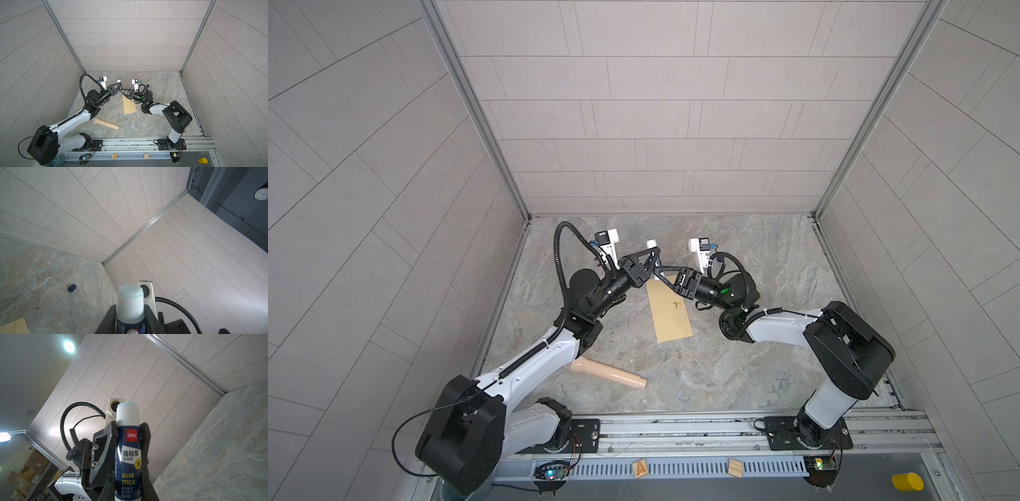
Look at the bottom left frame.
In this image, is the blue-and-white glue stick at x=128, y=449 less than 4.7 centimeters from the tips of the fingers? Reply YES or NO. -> YES
